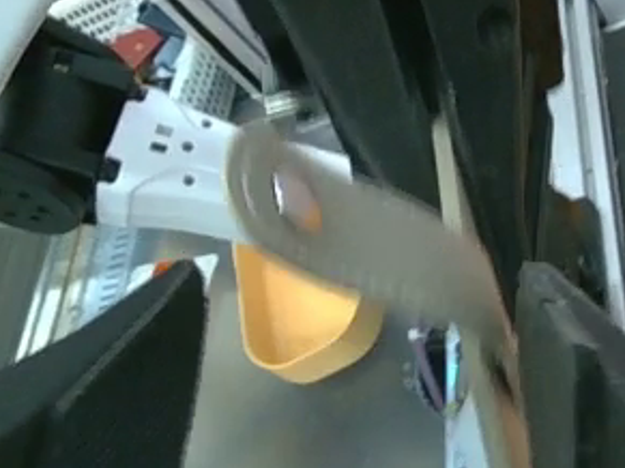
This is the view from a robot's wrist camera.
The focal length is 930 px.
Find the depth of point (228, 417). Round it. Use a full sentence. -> Looking through the camera, point (228, 417) is about 29 in away.
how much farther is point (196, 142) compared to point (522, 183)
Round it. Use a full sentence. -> The distance from the camera to point (196, 142) minus the distance to point (522, 183) comes out to 11 in.
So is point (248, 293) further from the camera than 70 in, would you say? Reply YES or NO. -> NO
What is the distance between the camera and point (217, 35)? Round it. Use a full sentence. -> Looking through the camera, point (217, 35) is about 31 in away.
